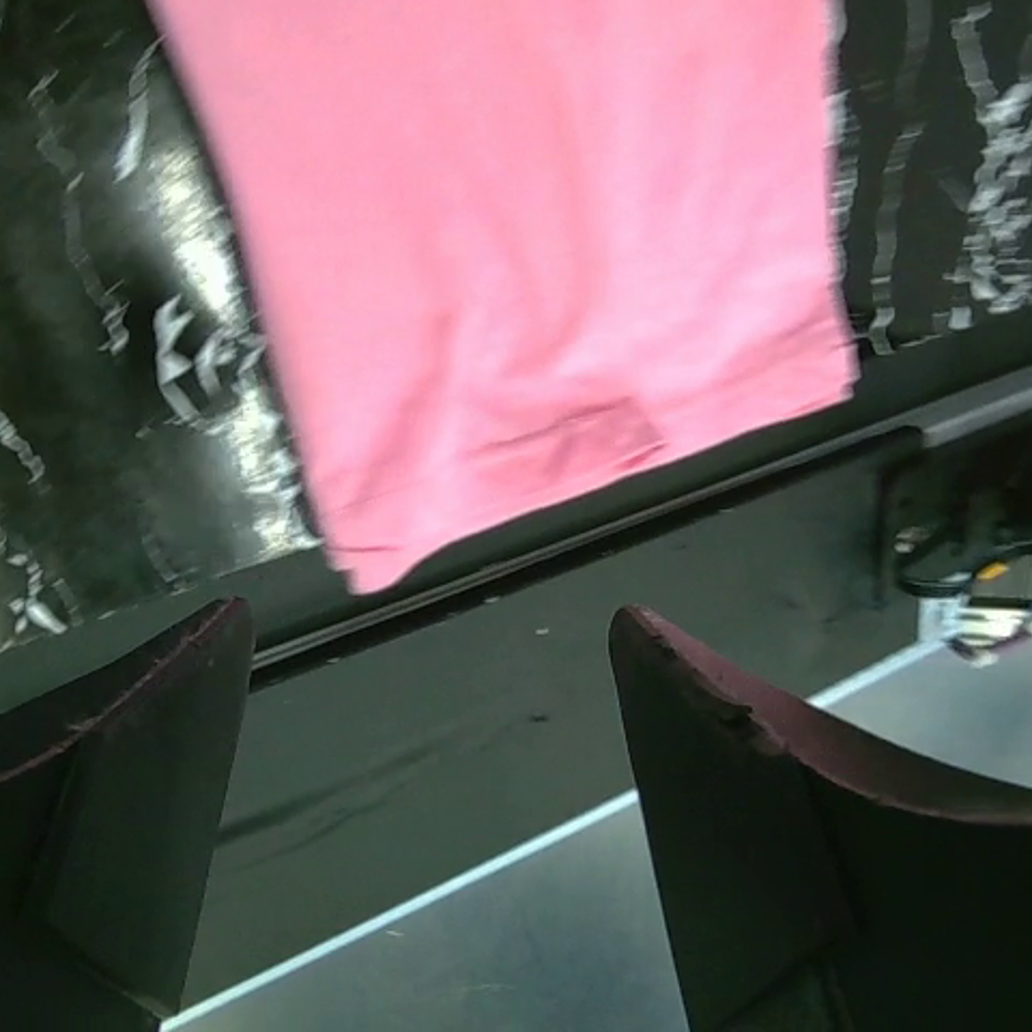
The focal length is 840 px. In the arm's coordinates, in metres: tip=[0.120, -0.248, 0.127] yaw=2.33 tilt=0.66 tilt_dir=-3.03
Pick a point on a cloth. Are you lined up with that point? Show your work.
Cloth: pixel (536, 226)
Going straight down, the gripper lands at: (262, 456)
Gap right in the image ≈ 0.090 m
Gap up in the image ≈ 0.067 m
Image right, in the arm's axes = (cos(yaw), sin(yaw)) = (cos(2.33), sin(2.33)) = (-0.688, 0.725)
Image up, in the arm's axes = (-sin(yaw), cos(yaw)) = (-0.725, -0.688)
Move = gap right · image right + gap up · image up = 0.090 · (-0.688, 0.725) + 0.067 · (-0.725, -0.688) = (-0.110, 0.019) m
Goal = tip + move = (0.120, -0.248) + (-0.110, 0.019) = (0.010, -0.229) m
Length of the move = √((-0.110)² + 0.019²) = 0.112 m
Lined up (within 0.02 m)? 0.112 ≥ 0.02, so no
